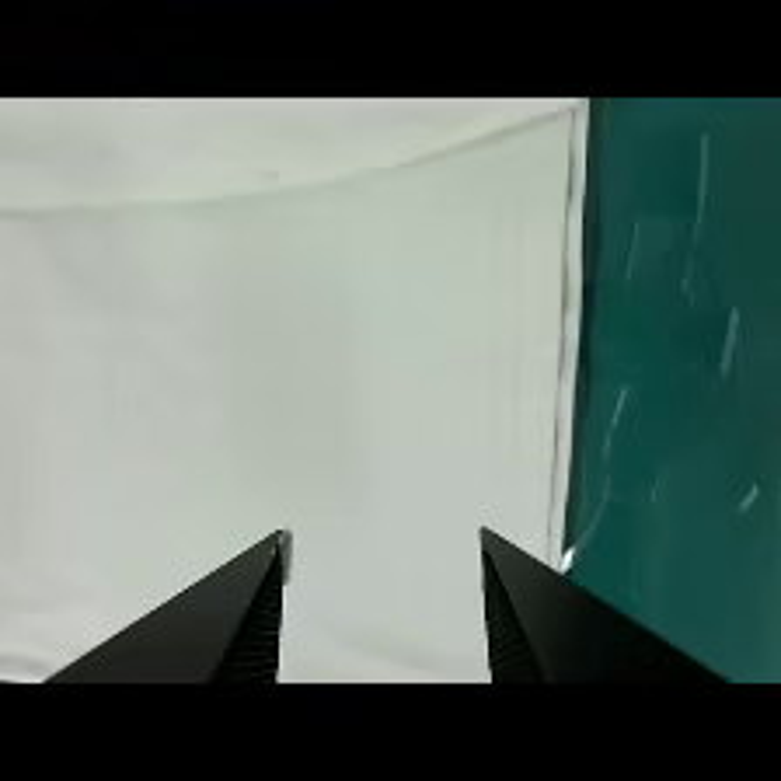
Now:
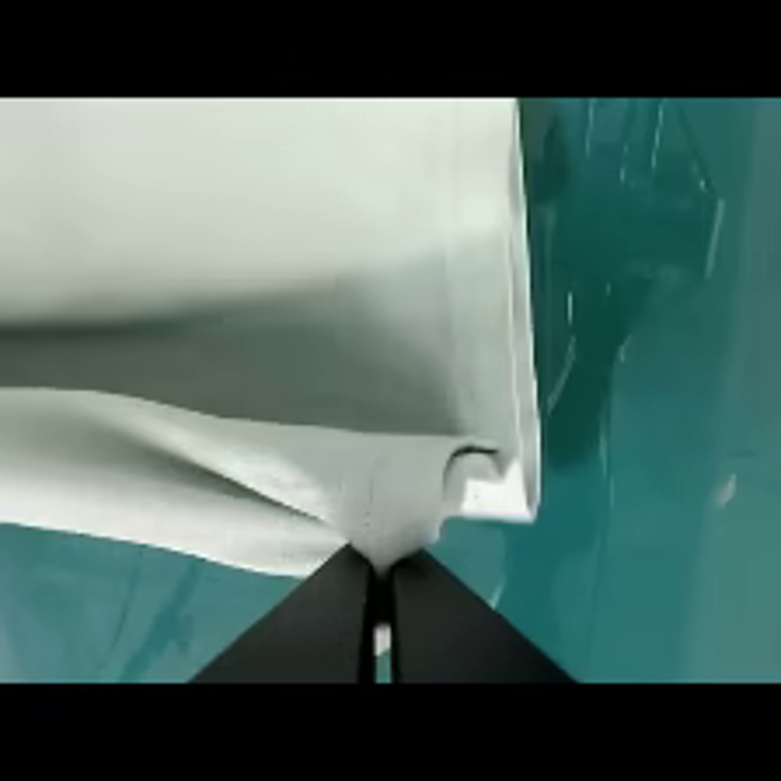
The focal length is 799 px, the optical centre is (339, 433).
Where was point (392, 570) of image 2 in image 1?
on the gripper
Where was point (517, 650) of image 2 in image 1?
on the gripper
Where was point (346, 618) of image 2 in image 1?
on the gripper
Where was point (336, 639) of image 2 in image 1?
on the gripper
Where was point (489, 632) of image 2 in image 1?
on the gripper
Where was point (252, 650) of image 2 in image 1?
on the gripper
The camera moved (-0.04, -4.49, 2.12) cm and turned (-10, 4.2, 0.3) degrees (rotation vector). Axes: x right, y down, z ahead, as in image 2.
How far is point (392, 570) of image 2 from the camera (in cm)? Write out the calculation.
In image 1: it moves with the camera, so can't triangulate
Depth ≈ 14.6 cm
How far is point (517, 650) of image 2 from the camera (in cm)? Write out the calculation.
In image 1: it moves with the camera, so can't triangulate
Depth ≈ 11.5 cm
